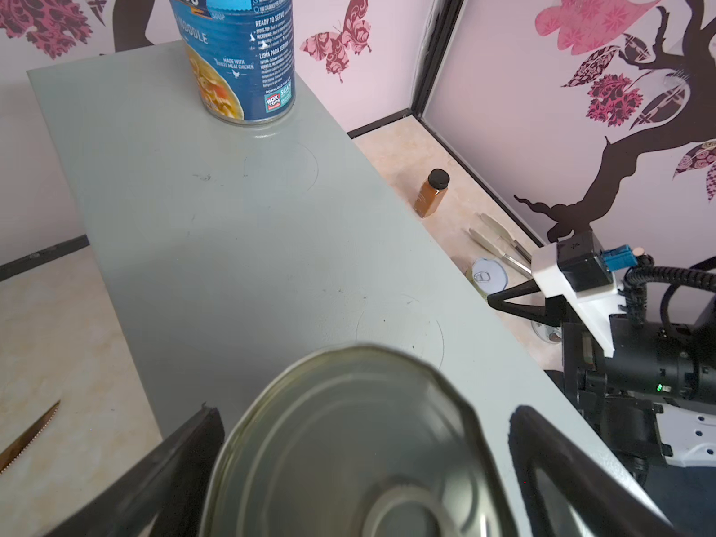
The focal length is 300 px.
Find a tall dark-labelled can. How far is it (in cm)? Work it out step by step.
Position in the image: (236, 32)
Edge pixels: (189, 61), (294, 61)
Size in pixels = 294 - 189 = 105 px
Physical size: about 7.7 cm
Distance = focal length * physical size / size in pixels = 300 * 7.7 / 105 = 22.0 cm
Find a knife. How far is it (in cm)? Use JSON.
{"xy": [5, 463], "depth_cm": 39.6}
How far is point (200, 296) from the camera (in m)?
0.192
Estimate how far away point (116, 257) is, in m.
0.195
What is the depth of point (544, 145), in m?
0.681
